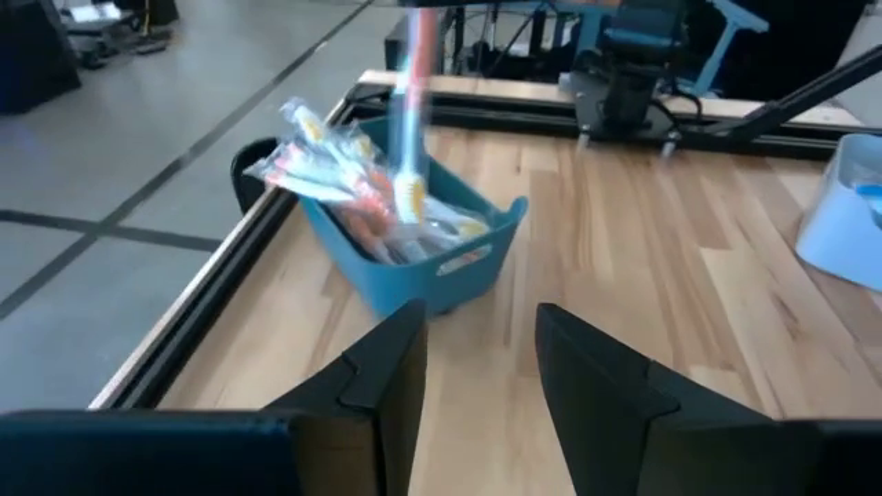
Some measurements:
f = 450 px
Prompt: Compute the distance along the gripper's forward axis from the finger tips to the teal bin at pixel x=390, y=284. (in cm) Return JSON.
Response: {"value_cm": 18.5}

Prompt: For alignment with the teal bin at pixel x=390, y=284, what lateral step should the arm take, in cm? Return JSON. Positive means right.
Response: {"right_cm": -4.7}

